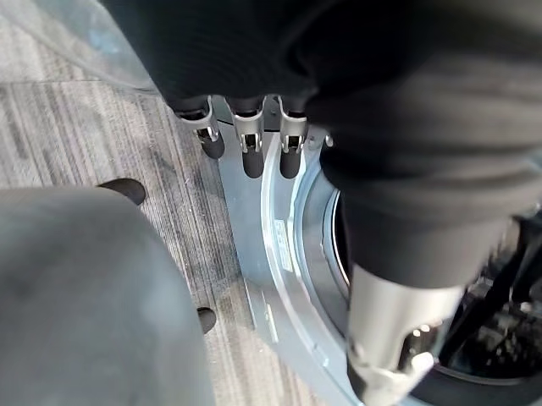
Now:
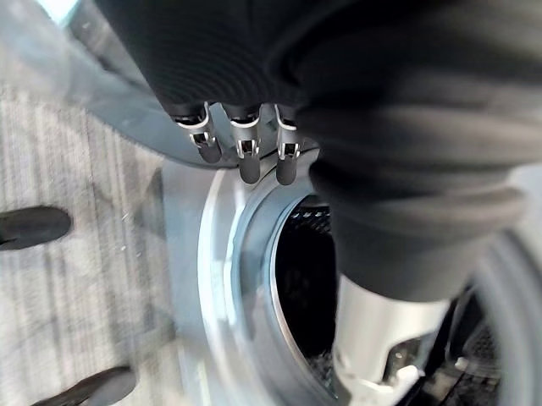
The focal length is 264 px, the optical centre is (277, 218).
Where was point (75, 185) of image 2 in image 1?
[141, 156]
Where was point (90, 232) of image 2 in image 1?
[161, 198]
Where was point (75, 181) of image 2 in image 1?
[140, 152]
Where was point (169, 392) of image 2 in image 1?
[241, 328]
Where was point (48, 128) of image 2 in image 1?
[107, 103]
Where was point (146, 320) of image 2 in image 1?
[218, 270]
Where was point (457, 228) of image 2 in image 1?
moved
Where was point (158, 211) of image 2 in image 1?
[215, 173]
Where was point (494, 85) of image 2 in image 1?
on the gripper
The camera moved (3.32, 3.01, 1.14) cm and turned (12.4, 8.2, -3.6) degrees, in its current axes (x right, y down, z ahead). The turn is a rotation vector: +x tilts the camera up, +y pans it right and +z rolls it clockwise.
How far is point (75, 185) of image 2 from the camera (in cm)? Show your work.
Same point in image 1: (141, 156)
Lens distortion: small
With the camera's turn undone = (141, 156) rotated by (-12.4, -8.2, 3.6) degrees = (97, 201)
Disparity in x = 97 − 75 = 22 px
Pixels from centre = 97 − 277 = -180 px
Depth = (focal length × move right − pixels from centre × move ahead) ÷ disparity = (264 × 3.32 − (-180) × 1.14) ÷ 22 = (876.48 − (-205.2)) ÷ 22 = 1081.68 ÷ 22 = 49.2 cm
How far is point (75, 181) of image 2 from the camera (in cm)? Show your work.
Same point in image 1: (140, 152)
Lens distortion: small
With the camera's turn undone = (140, 152) rotated by (-12.4, -8.2, 3.6) degrees = (97, 197)
Disparity in x = 97 − 75 = 22 px
Pixels from centre = 97 − 277 = -180 px
Depth = (focal length × move right − pixels from centre × move ahead) ÷ disparity = (264 × 3.32 − (-180) × 1.14) ÷ 22 = (876.48 − (-205.2)) ÷ 22 = 1081.68 ÷ 22 = 49.2 cm
